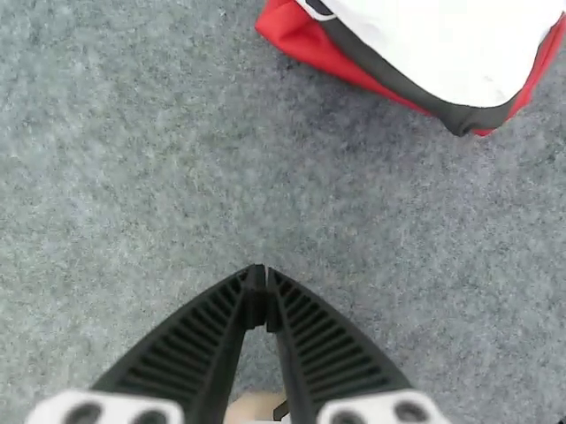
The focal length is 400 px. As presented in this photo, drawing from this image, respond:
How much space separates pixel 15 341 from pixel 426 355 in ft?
0.806

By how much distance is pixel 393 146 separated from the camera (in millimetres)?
230

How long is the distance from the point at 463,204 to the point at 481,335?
0.072 meters

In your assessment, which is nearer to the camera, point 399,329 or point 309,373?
point 309,373

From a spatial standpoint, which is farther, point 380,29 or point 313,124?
point 313,124

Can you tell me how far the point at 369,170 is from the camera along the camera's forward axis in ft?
0.752

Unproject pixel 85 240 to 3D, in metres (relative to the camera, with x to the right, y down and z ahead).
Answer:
(-0.124, 0.017, 0.242)

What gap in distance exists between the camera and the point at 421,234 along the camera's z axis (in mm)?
222

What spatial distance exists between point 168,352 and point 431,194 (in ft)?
0.579

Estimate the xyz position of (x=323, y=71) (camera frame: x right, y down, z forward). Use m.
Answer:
(0.019, -0.082, 0.233)

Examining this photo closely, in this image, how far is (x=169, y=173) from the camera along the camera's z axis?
23.8 cm

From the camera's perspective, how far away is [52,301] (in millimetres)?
243

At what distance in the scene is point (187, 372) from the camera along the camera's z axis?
0.087 meters

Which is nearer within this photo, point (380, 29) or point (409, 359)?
point (380, 29)

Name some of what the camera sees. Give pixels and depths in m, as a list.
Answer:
- white shirt (424, 45): 0.170 m
- red shirt (301, 40): 0.217 m

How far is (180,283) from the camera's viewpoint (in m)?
0.236

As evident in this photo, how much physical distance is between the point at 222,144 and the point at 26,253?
0.452ft

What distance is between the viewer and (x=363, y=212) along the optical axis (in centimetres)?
22.6
